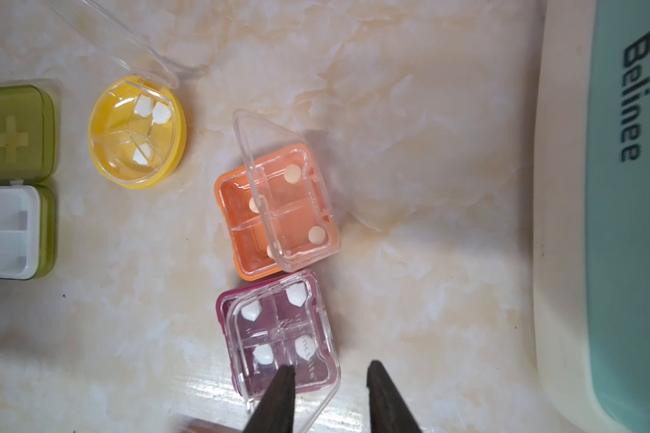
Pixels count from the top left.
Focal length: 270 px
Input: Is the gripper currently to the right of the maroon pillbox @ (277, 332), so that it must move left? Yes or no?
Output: Yes.
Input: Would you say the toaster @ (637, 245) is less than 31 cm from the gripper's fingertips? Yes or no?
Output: Yes.
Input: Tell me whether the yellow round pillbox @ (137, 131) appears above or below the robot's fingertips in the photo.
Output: Above.
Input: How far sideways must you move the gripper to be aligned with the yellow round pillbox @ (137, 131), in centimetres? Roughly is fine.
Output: 15 cm to the left.
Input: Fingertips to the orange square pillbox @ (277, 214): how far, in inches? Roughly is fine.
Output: Around 4 in.
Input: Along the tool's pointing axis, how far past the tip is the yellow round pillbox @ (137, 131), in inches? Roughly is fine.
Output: Around 6 in.
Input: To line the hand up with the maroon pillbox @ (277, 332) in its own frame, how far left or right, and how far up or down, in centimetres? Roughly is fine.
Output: 4 cm to the left, then 4 cm down.
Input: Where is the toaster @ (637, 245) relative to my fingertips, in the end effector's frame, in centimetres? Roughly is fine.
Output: 12 cm to the right, then 4 cm up, then 3 cm forward.
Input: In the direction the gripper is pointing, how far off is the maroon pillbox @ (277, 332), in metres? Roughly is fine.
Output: Around 0.06 m.
